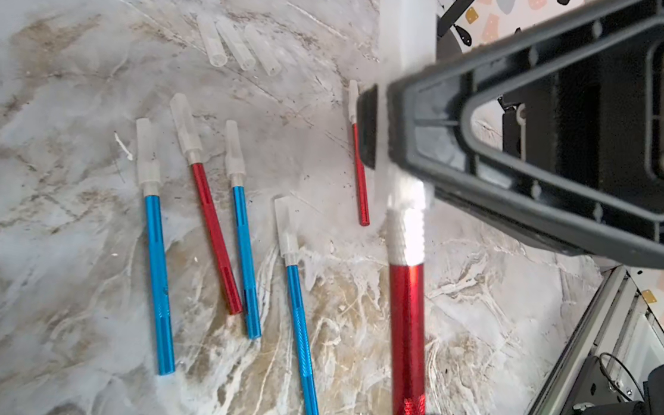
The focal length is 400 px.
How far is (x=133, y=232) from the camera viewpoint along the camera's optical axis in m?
0.25

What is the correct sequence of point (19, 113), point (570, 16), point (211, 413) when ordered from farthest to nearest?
point (19, 113)
point (211, 413)
point (570, 16)

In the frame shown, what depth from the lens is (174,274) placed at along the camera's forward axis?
0.25 meters

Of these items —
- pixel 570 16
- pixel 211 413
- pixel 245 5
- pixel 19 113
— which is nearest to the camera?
pixel 570 16

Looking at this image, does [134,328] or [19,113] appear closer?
[134,328]

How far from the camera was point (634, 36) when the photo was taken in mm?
83

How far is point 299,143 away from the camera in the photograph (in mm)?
338

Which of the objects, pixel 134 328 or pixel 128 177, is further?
pixel 128 177

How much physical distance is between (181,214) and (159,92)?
0.09 meters

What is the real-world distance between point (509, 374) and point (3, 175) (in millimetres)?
379

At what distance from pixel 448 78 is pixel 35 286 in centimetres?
22.1

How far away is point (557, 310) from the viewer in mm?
426

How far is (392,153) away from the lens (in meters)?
0.08

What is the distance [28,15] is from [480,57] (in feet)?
0.97

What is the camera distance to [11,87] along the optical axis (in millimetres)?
251

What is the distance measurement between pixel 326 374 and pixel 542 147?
20.4 centimetres

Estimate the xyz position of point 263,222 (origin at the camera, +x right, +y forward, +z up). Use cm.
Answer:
(-4.5, 28.9, -1.0)

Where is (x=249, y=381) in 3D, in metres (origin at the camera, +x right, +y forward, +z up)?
(-0.045, 0.242, -0.094)

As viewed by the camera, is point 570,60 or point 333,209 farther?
point 333,209

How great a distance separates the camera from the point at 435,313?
33.2cm

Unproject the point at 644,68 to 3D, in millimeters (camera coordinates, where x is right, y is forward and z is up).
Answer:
(73, 84, 31)

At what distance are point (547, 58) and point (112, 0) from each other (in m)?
0.31

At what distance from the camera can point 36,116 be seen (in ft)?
0.82
